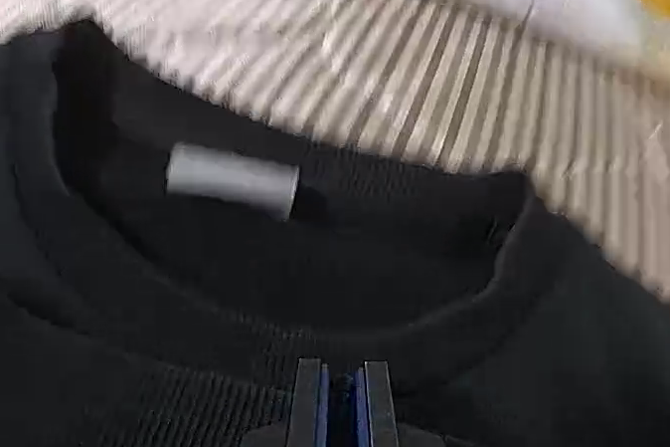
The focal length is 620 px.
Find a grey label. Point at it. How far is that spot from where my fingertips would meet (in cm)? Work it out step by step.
Where the fingertips would meet: pixel (350, 379), depth ≈ 12.9 cm
Grey label: pixel (233, 181), depth ≈ 18.0 cm
Forward = object depth - fingertip depth = 18.0 - 12.9 = 5.1 cm
Right of the fingertips ≈ -3.4 cm
Down from the fingertips ≈ -4.5 cm
Distance = sqrt(forward^2 + right^2 + down^2) = sqrt(5.1^2 + (-3.4)^2 + (-4.5)^2) = 7.6 cm
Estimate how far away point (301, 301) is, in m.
0.17
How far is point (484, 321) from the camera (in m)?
0.17
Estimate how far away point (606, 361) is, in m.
0.16
